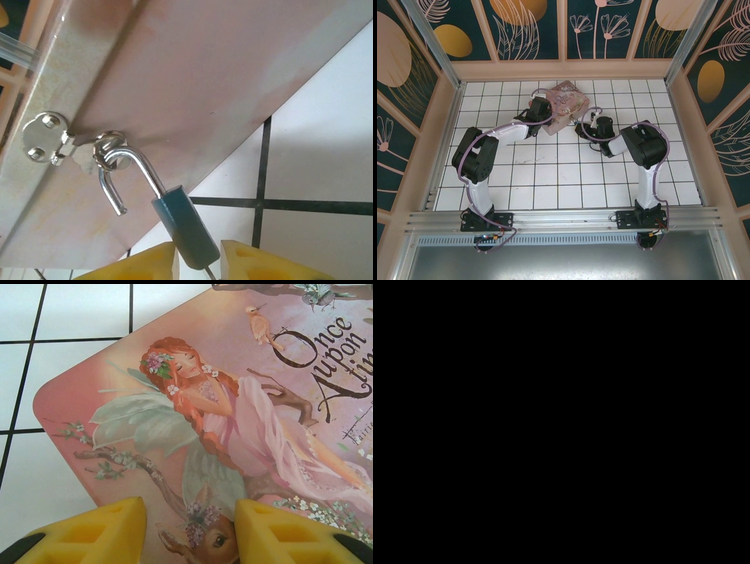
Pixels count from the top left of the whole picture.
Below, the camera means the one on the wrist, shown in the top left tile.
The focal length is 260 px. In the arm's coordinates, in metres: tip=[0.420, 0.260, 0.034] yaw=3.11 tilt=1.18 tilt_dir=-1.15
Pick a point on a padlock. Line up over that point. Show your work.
Padlock: at (184, 227)
Spot straight below the gripper: (200, 254)
Error right in the picture ≈ 0.006 m (as if seen from straight overhead; perspective puts the point's pixel left of the landing spot)
Error up in the picture ≈ 0.007 m
Picture right, in the arm's axes = (cos(yaw), sin(yaw)) = (cos(3.11), sin(3.11)) = (-1.000, 0.032)
Picture up, in the arm's axes = (-sin(yaw), cos(yaw)) = (-0.032, -1.000)
Move = error right × picture right + error up × picture up = 0.006 × (-1.000, 0.032) + 0.007 × (-0.032, -1.000) = (-0.006, -0.007) m
Goal = tip + move = (0.420, 0.260) + (-0.006, -0.007) = (0.414, 0.253) m
Length of the move = √((-0.006)² + (-0.007)²) = 0.009 m
Lined up before moving (within 0.02 m)? 0.009 < 0.02, so yes
